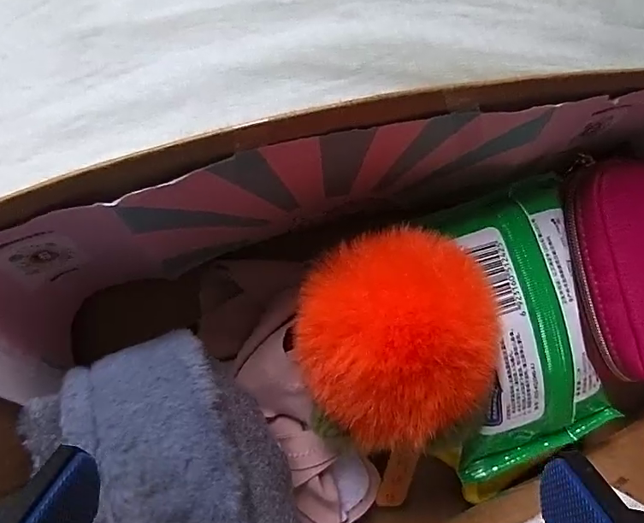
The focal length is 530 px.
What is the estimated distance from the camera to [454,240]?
0.189 meters

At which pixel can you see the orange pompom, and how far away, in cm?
[399,345], 15.2 cm

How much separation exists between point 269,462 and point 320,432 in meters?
0.035

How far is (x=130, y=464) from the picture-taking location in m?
0.135

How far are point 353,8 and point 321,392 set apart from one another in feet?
0.687

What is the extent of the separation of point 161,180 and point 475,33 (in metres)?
0.206

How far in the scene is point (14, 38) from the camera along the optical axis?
0.249 meters

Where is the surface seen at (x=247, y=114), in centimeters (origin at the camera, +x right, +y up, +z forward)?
(-3.6, 7.2, 24.8)

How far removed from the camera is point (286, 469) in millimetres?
166

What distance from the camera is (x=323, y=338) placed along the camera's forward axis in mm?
156

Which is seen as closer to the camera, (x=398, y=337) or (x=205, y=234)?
(x=398, y=337)

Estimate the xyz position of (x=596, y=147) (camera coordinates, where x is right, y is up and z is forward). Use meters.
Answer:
(0.128, 0.056, 0.219)

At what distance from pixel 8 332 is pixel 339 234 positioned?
143mm

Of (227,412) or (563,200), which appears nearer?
(227,412)

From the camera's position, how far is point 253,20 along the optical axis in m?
0.260

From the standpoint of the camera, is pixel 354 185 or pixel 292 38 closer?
pixel 354 185

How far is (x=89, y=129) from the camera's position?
9.48 inches

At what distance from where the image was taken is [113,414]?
14.1 cm
